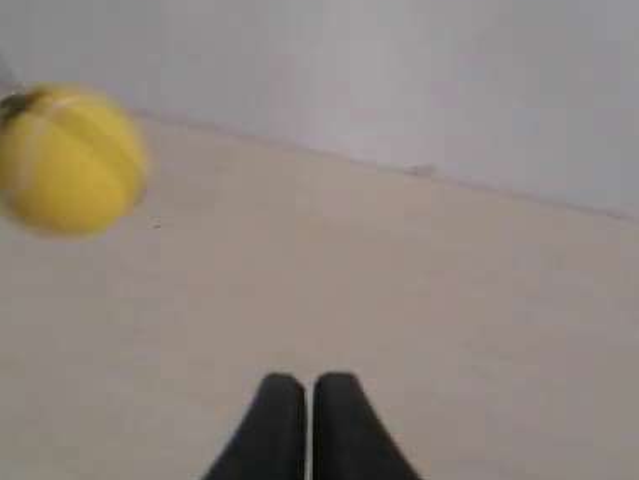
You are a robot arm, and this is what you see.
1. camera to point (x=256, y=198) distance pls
593 millimetres
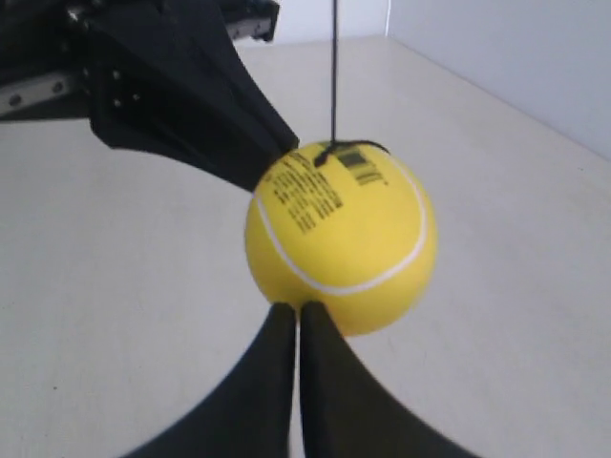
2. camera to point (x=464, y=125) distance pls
583 millimetres
